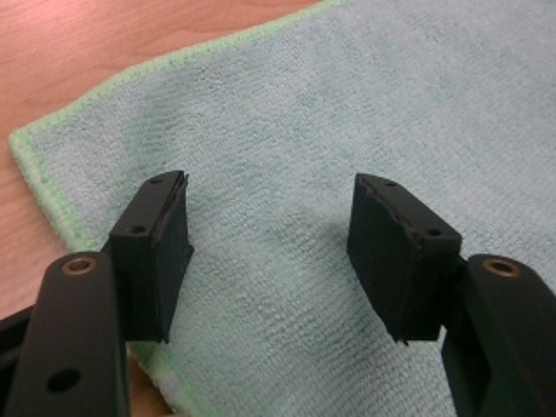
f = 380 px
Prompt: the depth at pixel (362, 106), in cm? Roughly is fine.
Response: 14 cm

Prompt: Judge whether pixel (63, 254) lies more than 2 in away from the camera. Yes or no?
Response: Yes

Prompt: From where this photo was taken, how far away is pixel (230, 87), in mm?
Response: 122 mm

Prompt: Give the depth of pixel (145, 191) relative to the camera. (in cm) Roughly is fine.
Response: 8 cm

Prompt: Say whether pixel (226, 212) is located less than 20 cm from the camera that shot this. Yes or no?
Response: Yes

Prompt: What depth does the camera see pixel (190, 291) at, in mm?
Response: 91 mm

